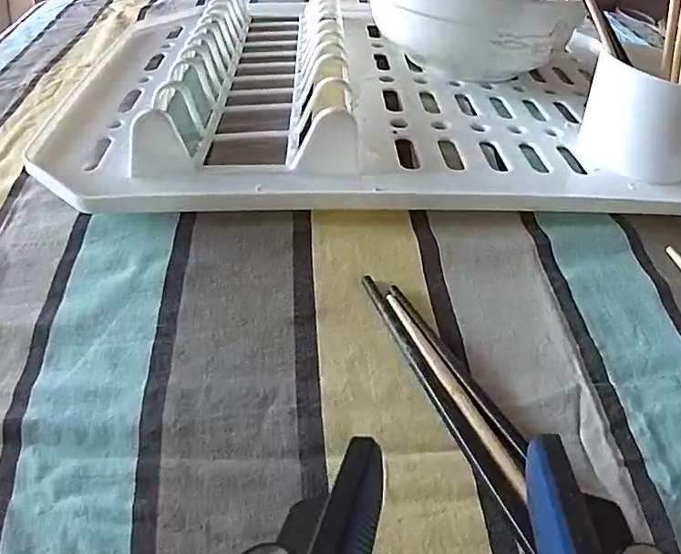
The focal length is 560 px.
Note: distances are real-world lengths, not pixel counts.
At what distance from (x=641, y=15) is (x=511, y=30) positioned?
150.2cm

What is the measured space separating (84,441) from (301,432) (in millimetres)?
71

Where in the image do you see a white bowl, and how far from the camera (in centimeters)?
(474, 9), 28.6 centimeters

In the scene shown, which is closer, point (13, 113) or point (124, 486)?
point (124, 486)

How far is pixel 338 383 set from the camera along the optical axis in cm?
18.2

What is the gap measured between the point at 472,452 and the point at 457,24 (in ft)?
0.800

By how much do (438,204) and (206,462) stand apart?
0.466 ft

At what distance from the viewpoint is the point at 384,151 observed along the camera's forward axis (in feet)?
0.904

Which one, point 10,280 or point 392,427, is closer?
point 392,427

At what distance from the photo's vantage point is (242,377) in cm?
18.2

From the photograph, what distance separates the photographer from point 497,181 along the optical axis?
10.02 inches

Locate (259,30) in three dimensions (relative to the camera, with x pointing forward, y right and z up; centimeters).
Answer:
(40.7, -7.0, 19.0)

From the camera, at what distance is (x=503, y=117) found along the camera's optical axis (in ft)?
1.036

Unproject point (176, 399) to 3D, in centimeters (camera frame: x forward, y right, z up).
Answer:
(17.5, -5.4, -3.8)

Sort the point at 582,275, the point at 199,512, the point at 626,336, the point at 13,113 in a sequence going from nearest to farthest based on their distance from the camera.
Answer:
the point at 199,512
the point at 626,336
the point at 582,275
the point at 13,113

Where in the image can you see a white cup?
(647, 119)

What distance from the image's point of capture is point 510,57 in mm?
315

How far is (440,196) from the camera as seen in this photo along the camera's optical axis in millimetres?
234

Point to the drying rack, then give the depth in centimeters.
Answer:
[242,192], 23.5 centimeters

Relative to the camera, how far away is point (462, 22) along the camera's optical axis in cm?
29.6
